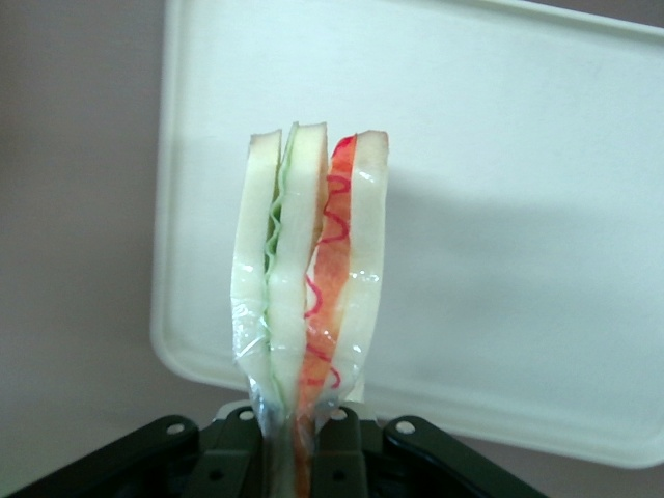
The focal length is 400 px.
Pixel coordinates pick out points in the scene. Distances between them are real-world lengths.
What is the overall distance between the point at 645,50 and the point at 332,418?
247 mm

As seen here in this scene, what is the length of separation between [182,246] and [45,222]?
0.096 meters

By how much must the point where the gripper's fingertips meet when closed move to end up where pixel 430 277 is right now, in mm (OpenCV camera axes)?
(74, -37, 99)

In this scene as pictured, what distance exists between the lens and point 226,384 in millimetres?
298

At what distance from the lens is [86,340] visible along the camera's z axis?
300 mm

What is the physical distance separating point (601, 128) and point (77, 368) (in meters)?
0.394

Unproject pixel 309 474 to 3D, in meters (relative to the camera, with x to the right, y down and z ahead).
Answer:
(-0.007, 0.059, 0.107)

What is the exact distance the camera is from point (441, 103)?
0.749 feet

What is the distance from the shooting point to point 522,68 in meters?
0.220

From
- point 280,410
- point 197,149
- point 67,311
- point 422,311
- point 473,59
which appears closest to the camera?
point 280,410

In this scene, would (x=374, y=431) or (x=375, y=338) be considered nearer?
(x=374, y=431)

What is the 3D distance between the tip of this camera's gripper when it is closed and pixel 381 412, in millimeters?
159

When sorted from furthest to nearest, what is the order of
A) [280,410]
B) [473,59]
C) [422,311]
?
[422,311]
[473,59]
[280,410]

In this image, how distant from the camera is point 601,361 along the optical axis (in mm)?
273

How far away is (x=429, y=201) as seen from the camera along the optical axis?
0.247 metres

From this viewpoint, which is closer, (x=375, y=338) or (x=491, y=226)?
(x=491, y=226)

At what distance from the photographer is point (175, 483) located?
4.17 inches

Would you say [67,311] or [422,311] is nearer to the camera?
[422,311]

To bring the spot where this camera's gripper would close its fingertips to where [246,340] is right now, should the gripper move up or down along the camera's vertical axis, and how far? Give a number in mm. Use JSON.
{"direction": "up", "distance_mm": 28}

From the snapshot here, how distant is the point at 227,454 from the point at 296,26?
215 mm

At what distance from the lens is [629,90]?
8.65 inches

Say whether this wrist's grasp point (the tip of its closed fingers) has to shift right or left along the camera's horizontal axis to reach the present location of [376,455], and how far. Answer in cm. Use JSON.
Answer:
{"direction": "right", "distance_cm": 2.3}

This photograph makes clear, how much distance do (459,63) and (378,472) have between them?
20.8 centimetres

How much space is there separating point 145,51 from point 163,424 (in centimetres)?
21.5

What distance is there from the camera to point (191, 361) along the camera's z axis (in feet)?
0.958

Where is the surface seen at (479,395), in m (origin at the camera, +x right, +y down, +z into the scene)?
(0.105, 0.102, 0.290)

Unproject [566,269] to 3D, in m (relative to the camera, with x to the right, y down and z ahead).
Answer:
(0.148, 0.009, 0.254)
